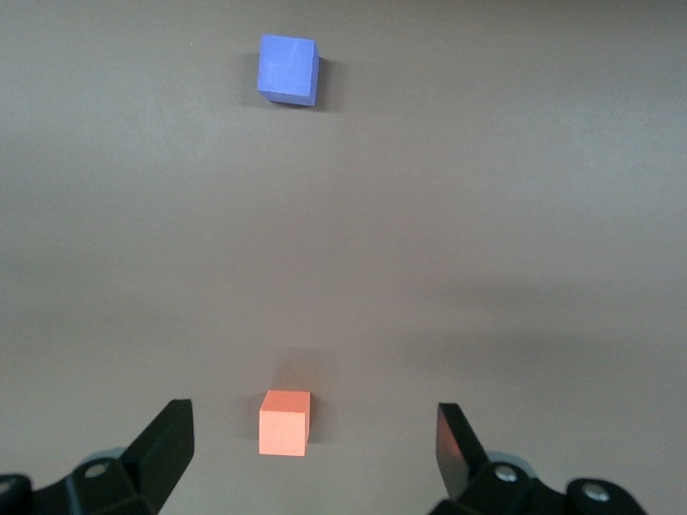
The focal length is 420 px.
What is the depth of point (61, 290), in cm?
56.1
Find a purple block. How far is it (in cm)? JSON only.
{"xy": [288, 70], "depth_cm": 45.2}
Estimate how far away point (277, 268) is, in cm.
55.3
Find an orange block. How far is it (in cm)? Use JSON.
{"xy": [284, 422], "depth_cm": 53.0}
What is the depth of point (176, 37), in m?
0.507
